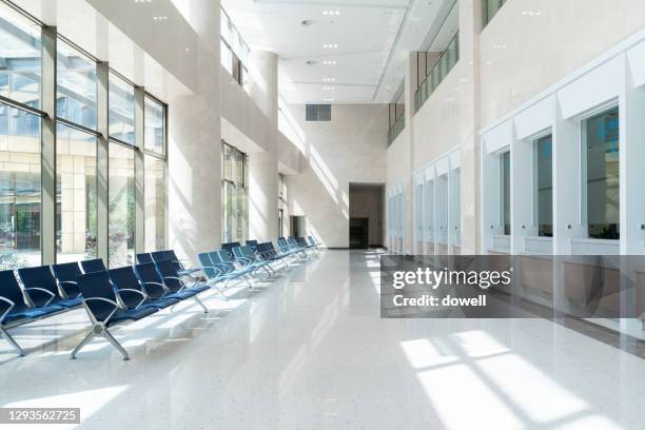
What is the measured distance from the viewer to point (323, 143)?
2597cm

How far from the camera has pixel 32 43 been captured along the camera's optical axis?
6.83 metres

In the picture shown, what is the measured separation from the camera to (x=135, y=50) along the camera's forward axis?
7.95m

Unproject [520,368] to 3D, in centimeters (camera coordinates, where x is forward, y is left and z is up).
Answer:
(434, -168, -130)

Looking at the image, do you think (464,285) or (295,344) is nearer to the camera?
(295,344)

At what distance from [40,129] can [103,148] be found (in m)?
1.69

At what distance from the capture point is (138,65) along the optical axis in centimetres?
870

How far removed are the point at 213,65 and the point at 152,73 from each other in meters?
1.90

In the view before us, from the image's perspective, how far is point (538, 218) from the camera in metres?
8.33

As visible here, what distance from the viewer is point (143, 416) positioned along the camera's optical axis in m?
3.27

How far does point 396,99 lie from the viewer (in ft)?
81.0

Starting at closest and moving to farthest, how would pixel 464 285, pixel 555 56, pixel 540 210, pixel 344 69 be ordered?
pixel 555 56
pixel 540 210
pixel 464 285
pixel 344 69

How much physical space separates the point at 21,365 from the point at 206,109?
6.99 meters

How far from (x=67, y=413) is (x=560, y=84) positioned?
655 cm

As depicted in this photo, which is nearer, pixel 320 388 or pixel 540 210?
pixel 320 388

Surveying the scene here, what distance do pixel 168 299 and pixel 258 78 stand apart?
13.0 metres

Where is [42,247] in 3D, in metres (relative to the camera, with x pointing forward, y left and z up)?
(7.11, 3.90, -0.45)

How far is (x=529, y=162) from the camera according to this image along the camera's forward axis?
8.48 m

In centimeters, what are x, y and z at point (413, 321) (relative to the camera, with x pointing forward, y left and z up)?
(648, -116, -136)

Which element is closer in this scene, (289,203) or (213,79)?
(213,79)

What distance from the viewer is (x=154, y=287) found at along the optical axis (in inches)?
253

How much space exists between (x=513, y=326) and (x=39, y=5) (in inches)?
278

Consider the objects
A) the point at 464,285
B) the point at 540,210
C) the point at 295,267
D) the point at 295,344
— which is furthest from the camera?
the point at 295,267
